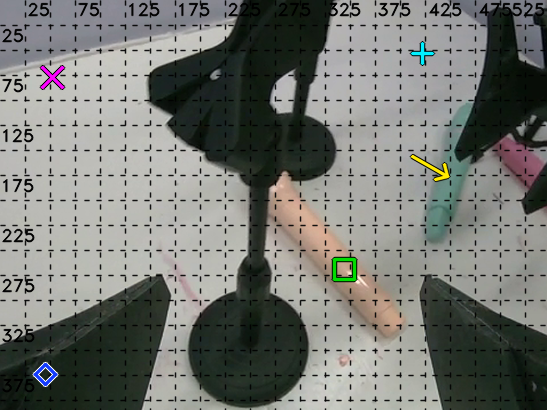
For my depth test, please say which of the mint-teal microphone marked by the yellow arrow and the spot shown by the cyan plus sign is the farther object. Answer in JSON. {"estimate": "spot shown by the cyan plus sign"}
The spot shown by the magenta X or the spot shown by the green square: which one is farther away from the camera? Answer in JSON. {"estimate": "spot shown by the magenta X"}
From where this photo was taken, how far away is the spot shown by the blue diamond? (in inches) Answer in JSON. {"estimate_in": 3.3}
